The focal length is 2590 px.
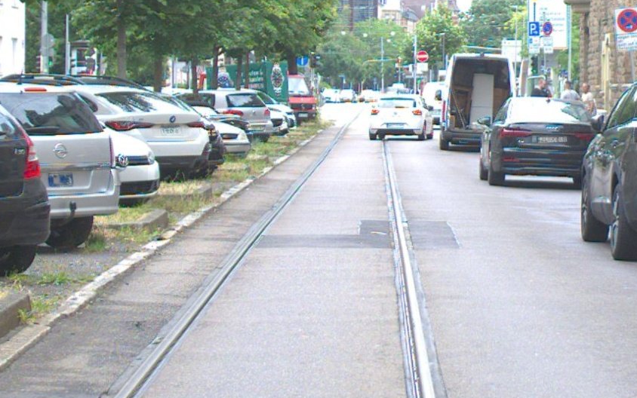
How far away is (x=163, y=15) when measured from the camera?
51091mm

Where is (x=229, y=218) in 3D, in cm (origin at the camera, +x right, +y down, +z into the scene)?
(-97, 21, 2825)

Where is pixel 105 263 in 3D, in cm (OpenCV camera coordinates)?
(-167, 50, 2038)

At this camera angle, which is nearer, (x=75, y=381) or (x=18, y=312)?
(x=75, y=381)

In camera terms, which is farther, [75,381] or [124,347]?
[124,347]

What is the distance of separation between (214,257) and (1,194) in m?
3.39

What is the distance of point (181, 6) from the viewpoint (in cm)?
5128

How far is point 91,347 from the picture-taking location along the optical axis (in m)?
14.5

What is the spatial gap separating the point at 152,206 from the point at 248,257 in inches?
179

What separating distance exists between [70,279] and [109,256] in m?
2.32

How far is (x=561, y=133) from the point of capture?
134 ft

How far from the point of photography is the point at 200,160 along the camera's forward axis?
36.7 m

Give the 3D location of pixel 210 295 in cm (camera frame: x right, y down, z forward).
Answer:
(-77, 68, 1832)

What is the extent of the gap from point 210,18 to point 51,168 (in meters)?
32.0

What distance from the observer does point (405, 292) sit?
18518mm

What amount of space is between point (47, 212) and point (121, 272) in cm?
88

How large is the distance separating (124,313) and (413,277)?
11.7ft

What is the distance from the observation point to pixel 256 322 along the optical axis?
1620 centimetres

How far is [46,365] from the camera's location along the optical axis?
44.9ft

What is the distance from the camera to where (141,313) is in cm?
1666
